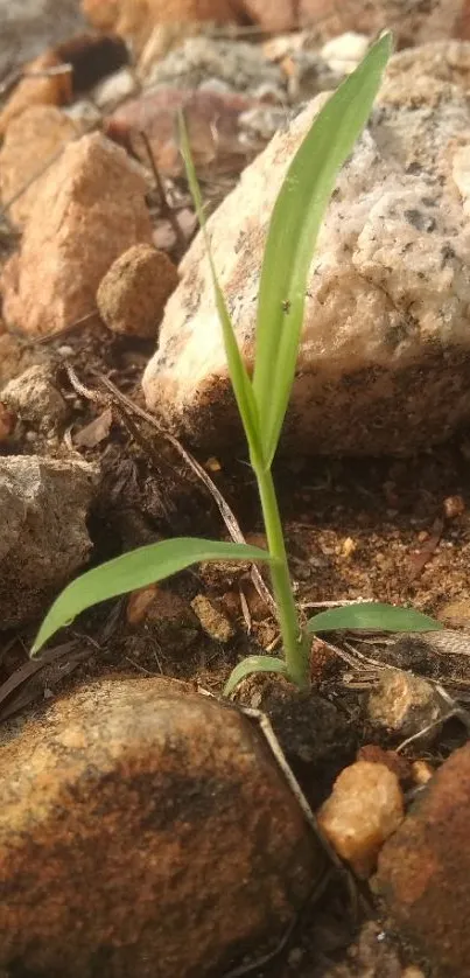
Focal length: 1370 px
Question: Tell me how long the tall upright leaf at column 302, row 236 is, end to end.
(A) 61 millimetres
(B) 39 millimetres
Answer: (A) 61 millimetres

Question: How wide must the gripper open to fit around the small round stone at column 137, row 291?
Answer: 13 millimetres.

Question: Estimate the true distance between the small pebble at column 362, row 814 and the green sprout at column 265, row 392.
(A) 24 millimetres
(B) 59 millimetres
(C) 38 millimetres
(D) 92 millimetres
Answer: (B) 59 millimetres

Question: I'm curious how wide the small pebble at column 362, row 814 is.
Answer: 11 millimetres.

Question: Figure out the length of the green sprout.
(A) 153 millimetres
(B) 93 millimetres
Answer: (B) 93 millimetres

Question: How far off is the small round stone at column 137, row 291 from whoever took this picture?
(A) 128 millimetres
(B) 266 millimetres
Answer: (B) 266 millimetres

